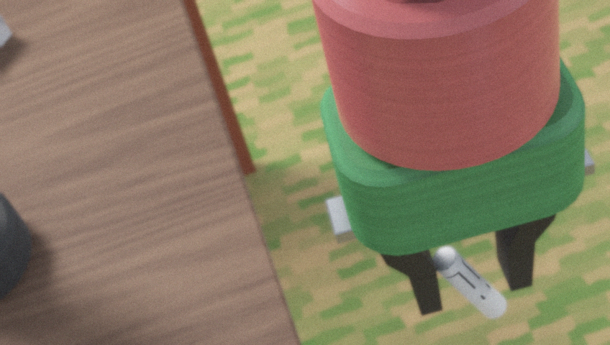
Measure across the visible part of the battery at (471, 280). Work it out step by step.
Real size ~ 1.0 cm
Edge pixels: (460, 292), (478, 273)
Apparent size = sqrt((478 - 460)**2 + (292 - 273)**2) = 26 px
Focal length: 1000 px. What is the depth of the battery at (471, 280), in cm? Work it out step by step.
Distance from the camera = focal length * real size / apparent size = 1000 * 1.0 / 26 = 38.5 cm
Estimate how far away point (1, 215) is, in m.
0.626
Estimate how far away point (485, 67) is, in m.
0.268
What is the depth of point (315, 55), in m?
1.749
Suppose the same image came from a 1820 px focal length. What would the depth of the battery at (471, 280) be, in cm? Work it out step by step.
Distance from the camera = focal length * real size / apparent size = 1820 * 1.0 / 26 = 70.0 cm
